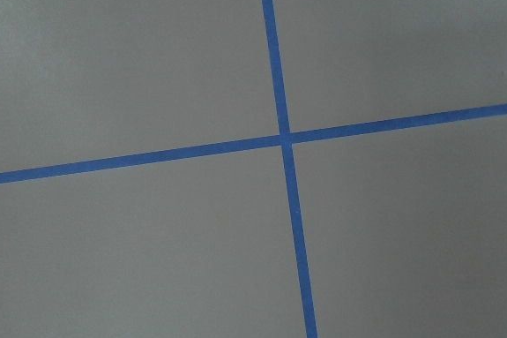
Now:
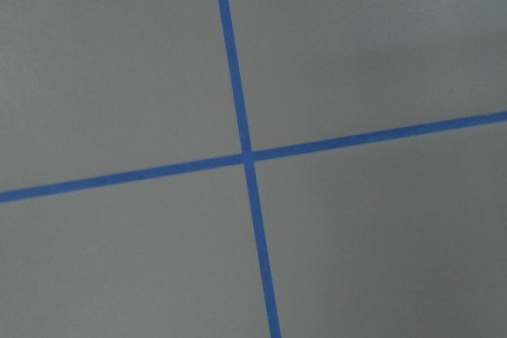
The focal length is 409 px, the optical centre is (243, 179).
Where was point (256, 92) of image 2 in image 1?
[295, 71]
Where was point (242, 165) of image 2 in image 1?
[279, 147]
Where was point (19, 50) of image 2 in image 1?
[56, 26]
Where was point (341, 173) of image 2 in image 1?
[382, 157]
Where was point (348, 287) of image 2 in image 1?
[386, 274]
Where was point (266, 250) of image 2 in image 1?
[302, 234]
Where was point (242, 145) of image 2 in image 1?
[279, 126]
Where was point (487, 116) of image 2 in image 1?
out of view
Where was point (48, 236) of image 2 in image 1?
[82, 213]
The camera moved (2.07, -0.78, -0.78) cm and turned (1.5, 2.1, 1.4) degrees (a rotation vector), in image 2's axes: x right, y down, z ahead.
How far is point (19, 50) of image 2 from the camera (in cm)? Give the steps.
In image 1: (56, 26)
Lens distortion: small
Corrected for the turn = (56, 26) rotated by (-1.5, -2.1, -1.4) degrees = (36, 40)
Disparity in x = 36 - 19 = 17 px
Pixels from centre = 36 - 243 = -207 px
Depth = (focal length × move right - pixels from centre × move ahead) / disparity = (409 × 2.07 - (-207) × (-0.78)) / 17 = (846.63 - 161.46) / 17 = 685.17 / 17 = 40.3 cm
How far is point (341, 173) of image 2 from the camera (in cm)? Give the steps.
In image 1: (382, 157)
Lens distortion: small
Corrected for the turn = (382, 157) rotated by (-1.5, -2.1, -1.4) degrees = (365, 165)
Disparity in x = 365 - 341 = 24 px
Pixels from centre = 365 - 243 = 122 px
Depth = (focal length × move right - pixels from centre × move ahead) / disparity = (409 × 2.07 - 122 × (-0.78)) / 24 = (846.63 - (-95.16)) / 24 = 941.79 / 24 = 39.2 cm
